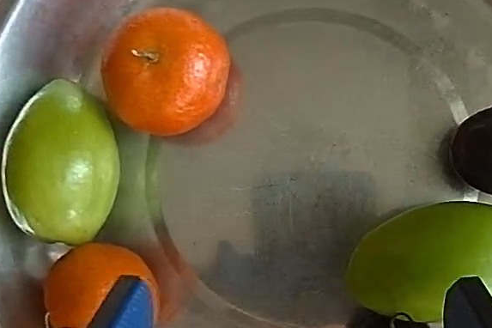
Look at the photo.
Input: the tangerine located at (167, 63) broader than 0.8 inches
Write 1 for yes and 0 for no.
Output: 1
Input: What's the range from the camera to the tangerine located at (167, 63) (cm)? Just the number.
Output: 14.9
